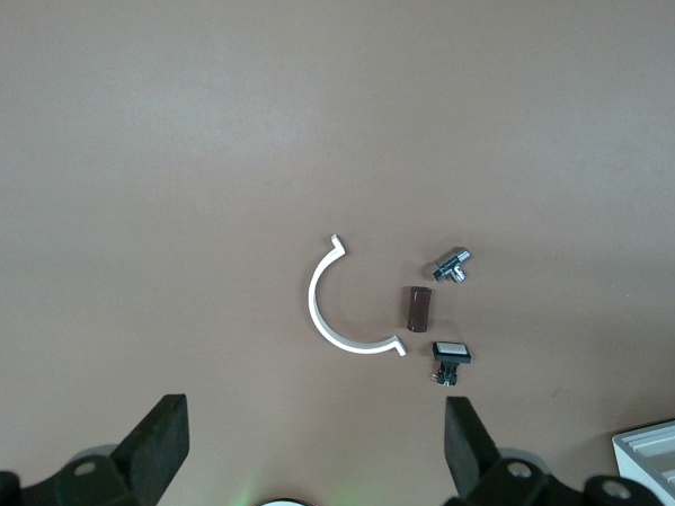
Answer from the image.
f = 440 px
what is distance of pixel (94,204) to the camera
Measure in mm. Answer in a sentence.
The estimated depth of pixel (94,204) from the camera is 634 millimeters.
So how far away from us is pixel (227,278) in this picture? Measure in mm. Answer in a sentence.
Looking through the camera, pixel (227,278) is about 644 millimeters away.
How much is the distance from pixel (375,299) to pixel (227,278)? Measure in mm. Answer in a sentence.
The straight-line distance between pixel (375,299) and pixel (227,278) is 220 millimeters.
